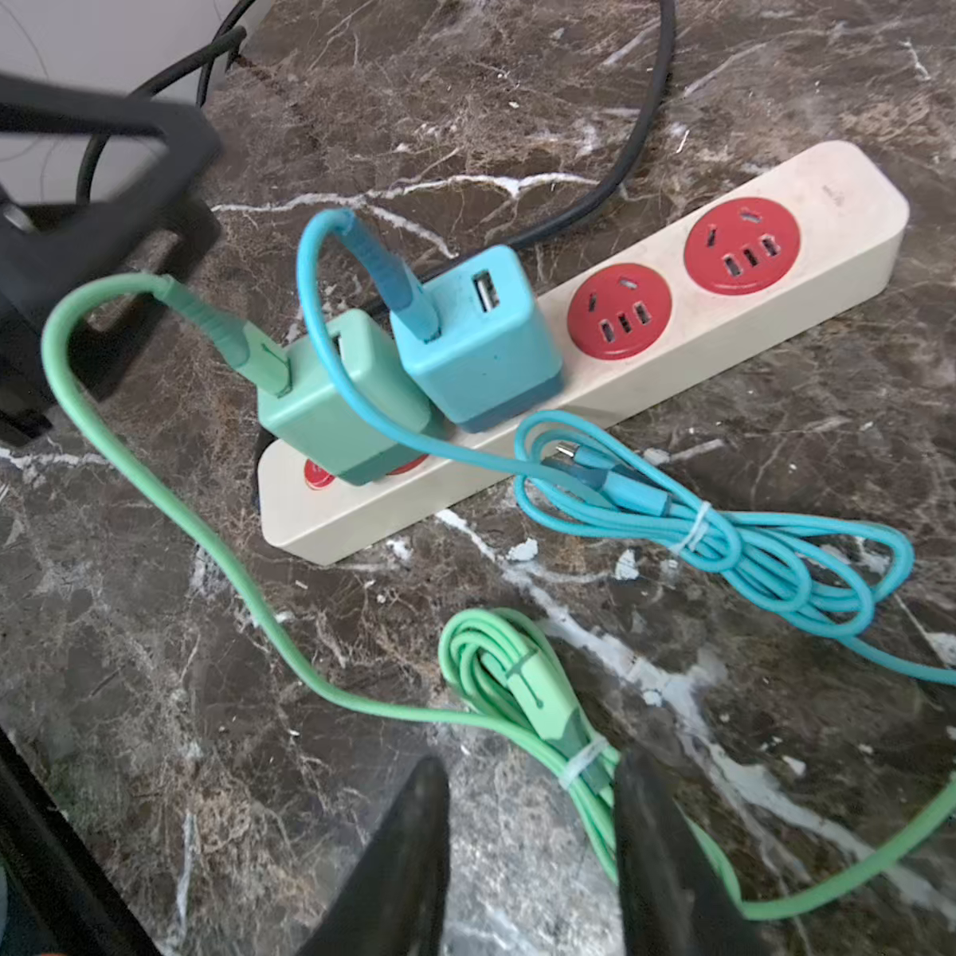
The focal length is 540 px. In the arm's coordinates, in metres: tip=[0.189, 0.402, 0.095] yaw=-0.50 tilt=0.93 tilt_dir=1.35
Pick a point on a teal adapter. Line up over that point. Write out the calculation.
Teal adapter: at (481, 360)
Spot straight below the gripper: (624, 759)
Error right in the picture ≈ -0.021 m
Error up in the picture ≈ 0.098 m
Picture right, in the arm's axes = (cos(yaw), sin(yaw)) = (cos(-0.50), sin(-0.50)) = (0.878, -0.479)
Picture up, in the arm's axes = (-sin(yaw), cos(yaw)) = (0.479, 0.878)
Move = error right × picture right + error up × picture up = -0.021 × (0.878, -0.479) + 0.098 × (0.479, 0.878) = (0.029, 0.096) m
Target = tip + move = (0.189, 0.402) + (0.029, 0.096) = (0.218, 0.498) m
Length of the move = √(0.029² + 0.096²) = 0.100 m
Already lined up (within 0.02 m)? 0.100 ≥ 0.02, so no
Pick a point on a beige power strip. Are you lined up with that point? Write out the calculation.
Beige power strip: at (848, 207)
Spot straight below the gripper: (624, 759)
Error right in the picture ≈ 0.088 m
Error up in the picture ≈ 0.154 m
Picture right, in the arm's axes = (cos(yaw), sin(yaw)) = (cos(-0.50), sin(-0.50)) = (0.878, -0.479)
Picture up, in the arm's axes = (-sin(yaw), cos(yaw)) = (0.479, 0.878)
Move = error right × picture right + error up × picture up = 0.088 × (0.878, -0.479) + 0.154 × (0.479, 0.878) = (0.151, 0.093) m
Target = tip + move = (0.189, 0.402) + (0.151, 0.093) = (0.340, 0.495) m
Length of the move = √(0.151² + 0.093²) = 0.177 m
Lined up (within 0.02 m)? 0.177 ≥ 0.02, so no
